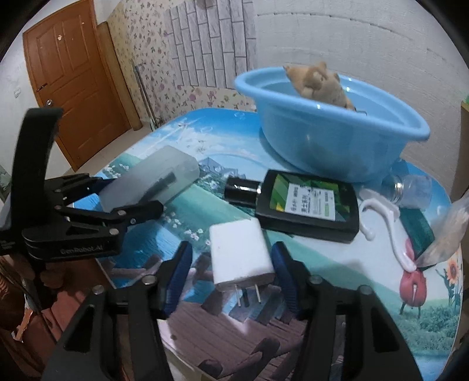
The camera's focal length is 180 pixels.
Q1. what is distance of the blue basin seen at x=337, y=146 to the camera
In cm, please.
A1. 12.9 centimeters

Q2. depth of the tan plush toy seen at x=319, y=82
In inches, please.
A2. 5.1 inches

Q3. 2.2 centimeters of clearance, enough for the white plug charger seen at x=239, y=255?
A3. no

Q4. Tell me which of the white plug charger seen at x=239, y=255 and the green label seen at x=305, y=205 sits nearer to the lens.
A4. the white plug charger

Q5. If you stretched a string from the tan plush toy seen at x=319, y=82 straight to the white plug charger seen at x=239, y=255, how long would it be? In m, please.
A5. 0.167 meters

